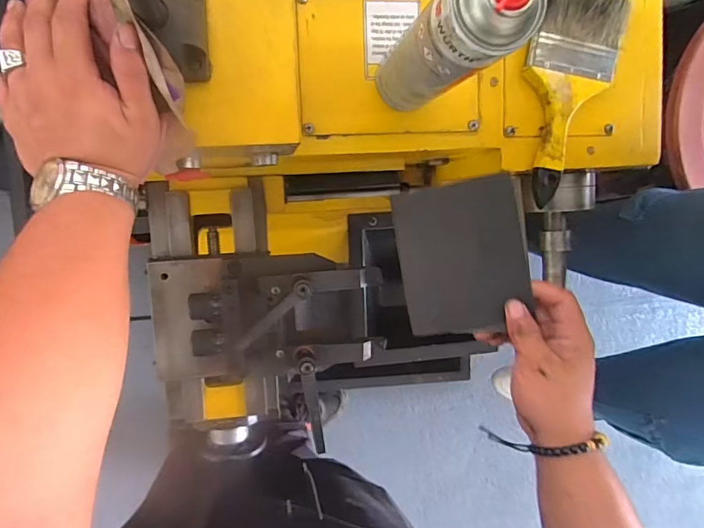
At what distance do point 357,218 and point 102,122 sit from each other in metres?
0.599

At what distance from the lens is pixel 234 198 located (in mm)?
580

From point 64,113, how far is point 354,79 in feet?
0.915

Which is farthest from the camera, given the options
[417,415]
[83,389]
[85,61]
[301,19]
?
[417,415]

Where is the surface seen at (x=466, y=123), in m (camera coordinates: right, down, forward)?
(0.120, -0.151, 0.505)

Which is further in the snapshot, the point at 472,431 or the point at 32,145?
the point at 472,431

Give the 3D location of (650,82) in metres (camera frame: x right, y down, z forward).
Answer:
(0.328, -0.202, 0.538)

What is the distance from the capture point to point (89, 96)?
0.296 m

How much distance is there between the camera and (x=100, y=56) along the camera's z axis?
12.33 inches

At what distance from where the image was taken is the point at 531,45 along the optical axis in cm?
49.0

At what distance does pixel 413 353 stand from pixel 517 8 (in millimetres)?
750

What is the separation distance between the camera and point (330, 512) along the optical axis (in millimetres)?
562

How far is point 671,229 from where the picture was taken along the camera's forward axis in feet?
2.366

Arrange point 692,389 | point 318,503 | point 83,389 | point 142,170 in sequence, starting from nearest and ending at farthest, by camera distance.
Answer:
1. point 83,389
2. point 142,170
3. point 318,503
4. point 692,389

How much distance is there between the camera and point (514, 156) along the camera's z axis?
1.698 ft

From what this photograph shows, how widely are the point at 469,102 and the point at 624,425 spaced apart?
2.076 feet

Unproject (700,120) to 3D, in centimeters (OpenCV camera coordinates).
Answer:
(58.3, -24.4, 82.5)

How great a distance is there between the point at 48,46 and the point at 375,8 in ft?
1.009

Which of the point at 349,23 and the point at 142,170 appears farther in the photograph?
the point at 349,23

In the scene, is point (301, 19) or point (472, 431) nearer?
point (301, 19)

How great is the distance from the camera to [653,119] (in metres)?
0.542

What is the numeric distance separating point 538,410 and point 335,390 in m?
0.945

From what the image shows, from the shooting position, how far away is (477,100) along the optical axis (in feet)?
1.661
